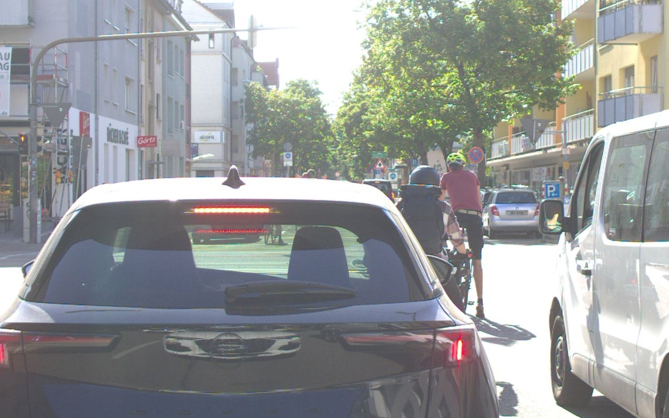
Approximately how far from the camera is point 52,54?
46.9 meters

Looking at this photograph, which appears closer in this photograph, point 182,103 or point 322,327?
point 322,327

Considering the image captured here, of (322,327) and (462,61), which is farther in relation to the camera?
(462,61)

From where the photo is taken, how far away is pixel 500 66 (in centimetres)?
5335

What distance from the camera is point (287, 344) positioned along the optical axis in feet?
14.9

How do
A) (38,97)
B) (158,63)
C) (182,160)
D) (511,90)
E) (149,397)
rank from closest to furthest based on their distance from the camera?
1. (149,397)
2. (38,97)
3. (511,90)
4. (158,63)
5. (182,160)

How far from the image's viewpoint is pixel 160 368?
453cm

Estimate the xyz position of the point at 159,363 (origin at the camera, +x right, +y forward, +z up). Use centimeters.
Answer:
(-52, 453, -46)

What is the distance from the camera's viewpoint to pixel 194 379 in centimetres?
453

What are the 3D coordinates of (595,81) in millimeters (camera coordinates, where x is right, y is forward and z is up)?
(11768, 68087, 5700)

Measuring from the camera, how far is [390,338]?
456 centimetres

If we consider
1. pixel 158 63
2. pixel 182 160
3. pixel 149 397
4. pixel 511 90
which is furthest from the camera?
pixel 182 160

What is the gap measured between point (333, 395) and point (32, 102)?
139ft

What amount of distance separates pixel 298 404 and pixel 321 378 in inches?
4.7

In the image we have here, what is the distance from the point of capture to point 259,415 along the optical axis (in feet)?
14.7

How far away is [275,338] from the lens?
4554 mm

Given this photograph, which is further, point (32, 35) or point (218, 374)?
point (32, 35)

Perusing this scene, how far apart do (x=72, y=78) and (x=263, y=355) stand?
135 feet

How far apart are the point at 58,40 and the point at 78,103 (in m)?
2.03

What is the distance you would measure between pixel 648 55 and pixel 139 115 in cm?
1994

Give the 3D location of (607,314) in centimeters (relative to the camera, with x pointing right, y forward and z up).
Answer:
(164, 907, -63)

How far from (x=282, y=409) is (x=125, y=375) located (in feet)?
1.58

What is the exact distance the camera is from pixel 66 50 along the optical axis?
4686 centimetres
